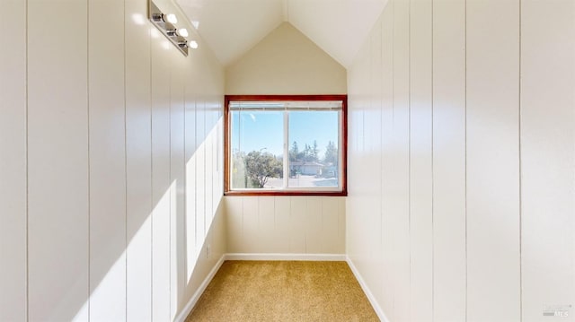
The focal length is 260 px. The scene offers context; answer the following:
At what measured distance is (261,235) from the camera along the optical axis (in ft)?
11.1

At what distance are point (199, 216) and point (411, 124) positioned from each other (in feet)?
6.35

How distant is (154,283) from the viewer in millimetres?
1628

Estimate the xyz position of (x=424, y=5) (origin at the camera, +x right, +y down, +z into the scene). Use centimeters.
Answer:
(72, -82, 137)

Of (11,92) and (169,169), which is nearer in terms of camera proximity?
(11,92)

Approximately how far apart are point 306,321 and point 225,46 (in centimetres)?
278

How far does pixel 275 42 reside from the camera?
339 cm

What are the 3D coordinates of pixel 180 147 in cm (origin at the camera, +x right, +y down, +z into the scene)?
(-83, -10, 200)

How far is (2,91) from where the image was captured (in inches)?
30.6

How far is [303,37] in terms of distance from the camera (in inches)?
133

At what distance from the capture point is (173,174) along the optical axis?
1.90 metres

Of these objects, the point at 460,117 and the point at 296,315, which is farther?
the point at 296,315

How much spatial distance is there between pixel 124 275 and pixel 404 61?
2.00 meters

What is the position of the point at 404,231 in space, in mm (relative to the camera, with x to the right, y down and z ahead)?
(737, 446, 1637)

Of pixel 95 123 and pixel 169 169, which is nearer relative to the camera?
pixel 95 123

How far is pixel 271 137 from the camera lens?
3504mm

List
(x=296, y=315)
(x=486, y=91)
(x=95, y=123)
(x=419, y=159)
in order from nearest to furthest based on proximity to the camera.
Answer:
(x=486, y=91) → (x=95, y=123) → (x=419, y=159) → (x=296, y=315)

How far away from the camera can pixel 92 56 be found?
1.13 metres

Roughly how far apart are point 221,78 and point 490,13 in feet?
9.14

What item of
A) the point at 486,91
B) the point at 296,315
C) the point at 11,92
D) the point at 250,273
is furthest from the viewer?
the point at 250,273

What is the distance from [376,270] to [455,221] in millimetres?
1255

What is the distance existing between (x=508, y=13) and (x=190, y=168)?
2.14 metres

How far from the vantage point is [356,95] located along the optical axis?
293cm
